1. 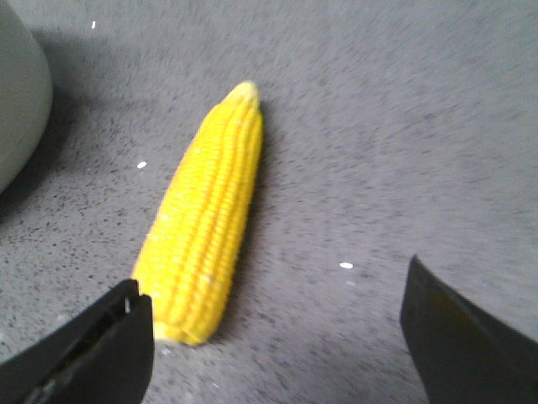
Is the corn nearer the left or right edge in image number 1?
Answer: left
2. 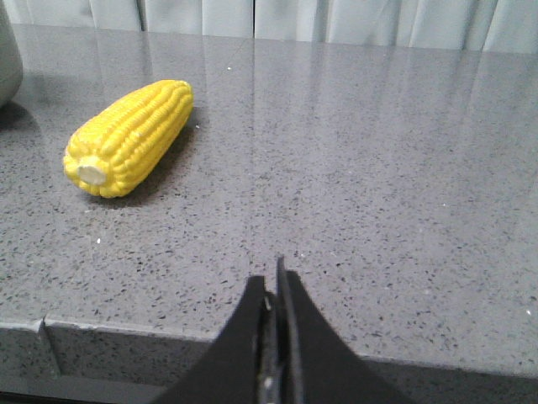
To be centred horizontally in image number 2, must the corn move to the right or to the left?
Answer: right
